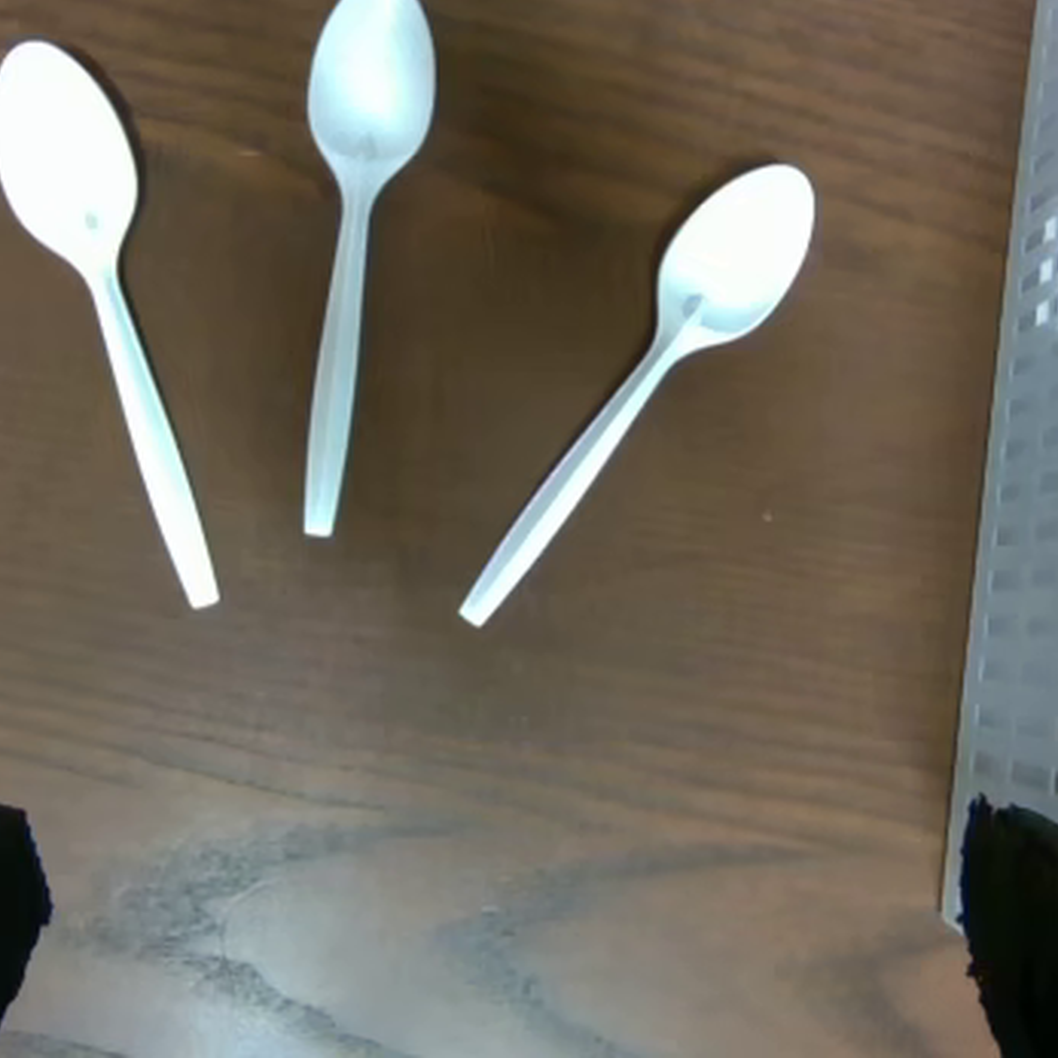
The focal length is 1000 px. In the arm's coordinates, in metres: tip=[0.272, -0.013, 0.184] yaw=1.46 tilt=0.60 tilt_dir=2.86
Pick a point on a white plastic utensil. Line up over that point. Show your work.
White plastic utensil: pixel (65, 160)
Going straight down, the gripper lands at: (405, 716)
Gap right in the picture ~ -0.104 m
Gap up in the picture ~ 0.159 m
Picture right, in the arm's axes = (cos(yaw), sin(yaw)) = (cos(1.46), sin(1.46)) = (0.111, 0.994)
Picture up, in the arm's axes = (-sin(yaw), cos(yaw)) = (-0.994, 0.111)
Move = gap right * picture right + gap up * picture up = -0.104 * (0.111, 0.994) + 0.159 * (-0.994, 0.111) = (-0.170, -0.086) m
Target = tip + move = (0.272, -0.013) + (-0.170, -0.086) = (0.102, -0.099) m
Distance to move = sqrt((-0.170)**2 + (-0.086)**2) = 0.191 m
Lined up to begin with (within 0.02 m)? 0.191 >= 0.02, so no
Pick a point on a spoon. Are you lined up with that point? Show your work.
Spoon: pixel (736, 251)
Going straight down, the gripper lands at: (405, 716)
Gap right in the picture ~ 0.097 m
Gap up in the picture ~ 0.142 m
Picture right, in the arm's axes = (cos(yaw), sin(yaw)) = (cos(1.46), sin(1.46)) = (0.111, 0.994)
Picture up, in the arm's axes = (-sin(yaw), cos(yaw)) = (-0.994, 0.111)
Move = gap right * picture right + gap up * picture up = 0.097 * (0.111, 0.994) + 0.142 * (-0.994, 0.111) = (-0.130, 0.112) m
Target = tip + move = (0.272, -0.013) + (-0.130, 0.112) = (0.142, 0.099) m
Distance to move = sqrt((-0.130)**2 + 0.112**2) = 0.172 m
Lined up (within 0.02 m)? 0.172 >= 0.02, so no
